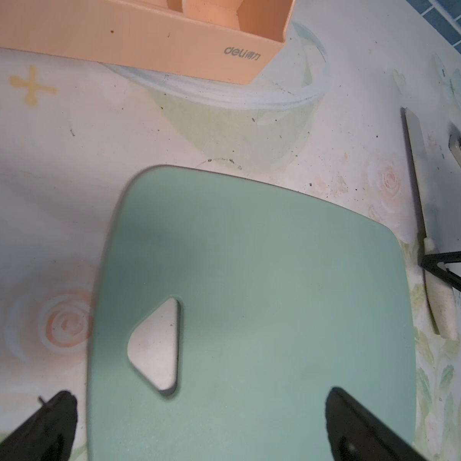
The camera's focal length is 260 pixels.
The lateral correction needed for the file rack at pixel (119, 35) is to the left.
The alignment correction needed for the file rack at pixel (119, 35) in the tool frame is 4.8 centimeters to the left and 12.0 centimeters up.
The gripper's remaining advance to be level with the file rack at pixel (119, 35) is 12.1 centimeters.
